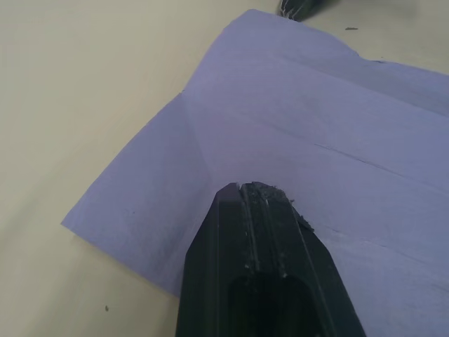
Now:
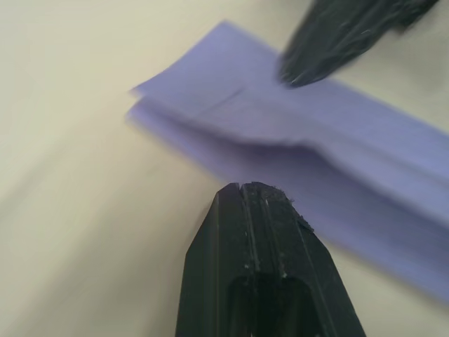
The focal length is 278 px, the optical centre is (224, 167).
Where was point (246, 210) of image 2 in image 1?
on the gripper
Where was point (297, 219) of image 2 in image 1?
on the gripper
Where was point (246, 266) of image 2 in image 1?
on the gripper
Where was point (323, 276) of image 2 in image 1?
on the gripper
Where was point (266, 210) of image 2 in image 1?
on the gripper
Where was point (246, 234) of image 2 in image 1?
on the gripper
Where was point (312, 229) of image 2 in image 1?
on the gripper
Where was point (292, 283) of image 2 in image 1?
on the gripper
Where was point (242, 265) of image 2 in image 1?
on the gripper
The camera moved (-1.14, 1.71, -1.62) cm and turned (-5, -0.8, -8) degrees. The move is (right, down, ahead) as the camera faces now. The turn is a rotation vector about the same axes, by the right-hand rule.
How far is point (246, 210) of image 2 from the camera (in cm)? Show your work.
In image 1: it moves with the camera, so can't triangulate
Depth by eye ~ 6.9 cm
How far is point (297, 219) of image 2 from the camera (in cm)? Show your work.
In image 1: it moves with the camera, so can't triangulate
Depth by eye ~ 6.9 cm
